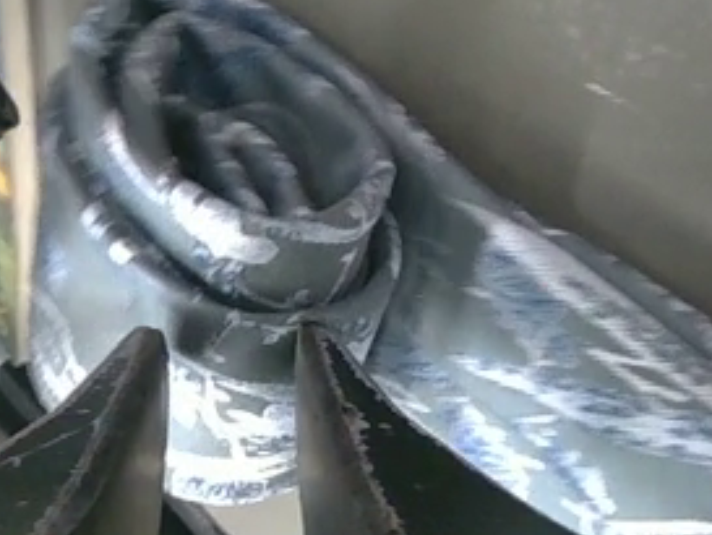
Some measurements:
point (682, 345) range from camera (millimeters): 133
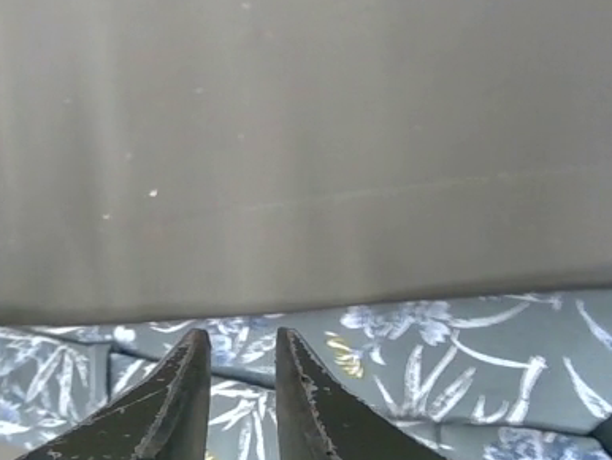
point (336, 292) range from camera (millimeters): 207
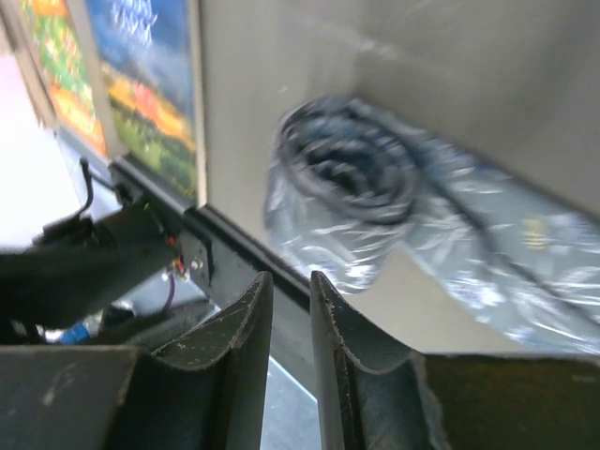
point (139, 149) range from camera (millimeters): 379
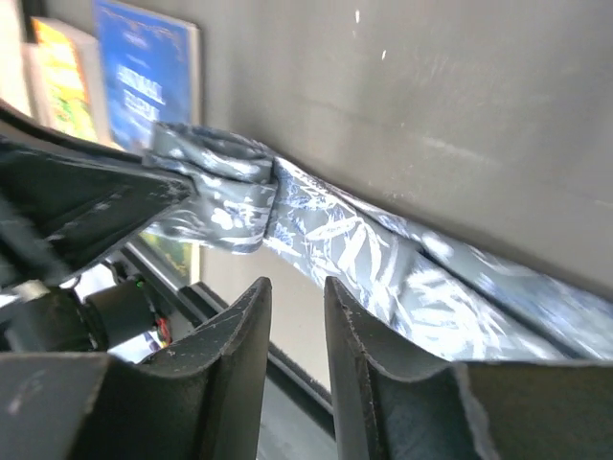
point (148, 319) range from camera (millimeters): 409
